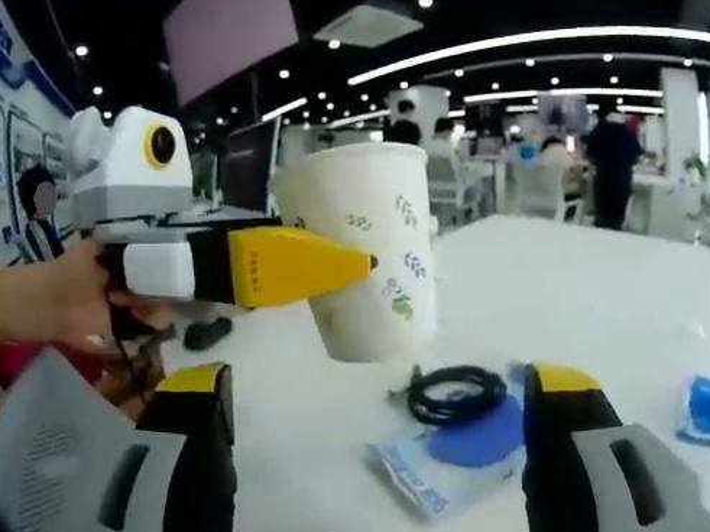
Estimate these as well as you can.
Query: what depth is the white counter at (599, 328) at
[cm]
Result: About 36.6 cm
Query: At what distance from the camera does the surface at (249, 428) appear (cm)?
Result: About 30.7 cm
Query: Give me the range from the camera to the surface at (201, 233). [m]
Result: About 0.103 m
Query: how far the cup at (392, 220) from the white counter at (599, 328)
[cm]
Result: About 46.6 cm
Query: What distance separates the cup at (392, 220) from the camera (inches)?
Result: About 4.3 in
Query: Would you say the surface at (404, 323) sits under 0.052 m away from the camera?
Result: No
